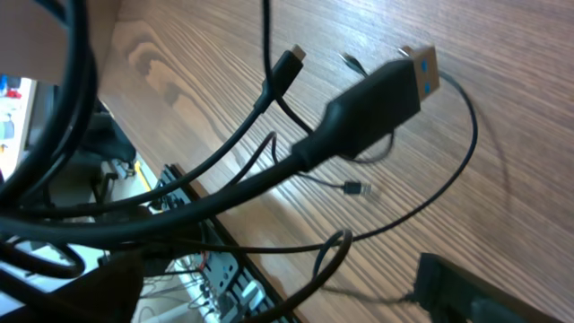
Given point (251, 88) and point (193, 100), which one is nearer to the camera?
point (251, 88)

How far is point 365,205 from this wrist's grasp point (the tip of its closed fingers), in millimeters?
247

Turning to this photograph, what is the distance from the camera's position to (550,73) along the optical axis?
0.23 m

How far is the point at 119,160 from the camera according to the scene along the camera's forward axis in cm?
225.6

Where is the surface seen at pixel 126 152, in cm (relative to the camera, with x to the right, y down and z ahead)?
(-117.5, -5.9, 215.2)

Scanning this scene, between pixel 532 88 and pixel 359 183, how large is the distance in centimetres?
17.3

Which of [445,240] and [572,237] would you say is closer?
[572,237]

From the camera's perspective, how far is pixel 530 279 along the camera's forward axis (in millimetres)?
239

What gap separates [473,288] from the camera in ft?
0.23

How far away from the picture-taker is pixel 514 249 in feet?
0.81

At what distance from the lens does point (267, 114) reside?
0.41m

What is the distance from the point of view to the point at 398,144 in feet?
0.99

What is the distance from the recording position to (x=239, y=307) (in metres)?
0.39

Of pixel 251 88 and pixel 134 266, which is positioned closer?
pixel 134 266

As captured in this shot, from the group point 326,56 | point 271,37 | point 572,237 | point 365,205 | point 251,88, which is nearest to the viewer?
point 572,237

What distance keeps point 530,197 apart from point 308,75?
0.26m

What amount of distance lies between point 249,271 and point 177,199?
17.9 centimetres

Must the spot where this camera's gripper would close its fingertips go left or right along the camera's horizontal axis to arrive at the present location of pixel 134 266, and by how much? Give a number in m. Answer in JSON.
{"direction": "left", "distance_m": 0.046}

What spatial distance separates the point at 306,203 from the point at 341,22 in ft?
0.73

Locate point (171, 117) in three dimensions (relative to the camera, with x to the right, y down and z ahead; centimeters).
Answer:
(-21.3, -8.2, 55.1)

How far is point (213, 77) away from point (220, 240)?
0.26m

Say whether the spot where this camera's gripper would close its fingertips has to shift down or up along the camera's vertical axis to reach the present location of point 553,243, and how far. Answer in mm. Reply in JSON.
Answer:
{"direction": "down", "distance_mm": 31}

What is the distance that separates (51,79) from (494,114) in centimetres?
86.2

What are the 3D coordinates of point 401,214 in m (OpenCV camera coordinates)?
(0.122, 0.056, 0.301)

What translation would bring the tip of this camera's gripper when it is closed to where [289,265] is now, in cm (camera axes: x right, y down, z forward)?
(0.7, 10.4, 29.3)

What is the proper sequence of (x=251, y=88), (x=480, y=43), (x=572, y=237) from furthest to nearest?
(x=251, y=88) → (x=480, y=43) → (x=572, y=237)

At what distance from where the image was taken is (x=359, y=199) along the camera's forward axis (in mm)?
329
